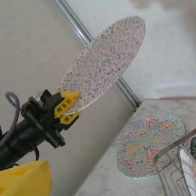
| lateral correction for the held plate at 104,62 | left |
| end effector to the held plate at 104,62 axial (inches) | 14.4 |
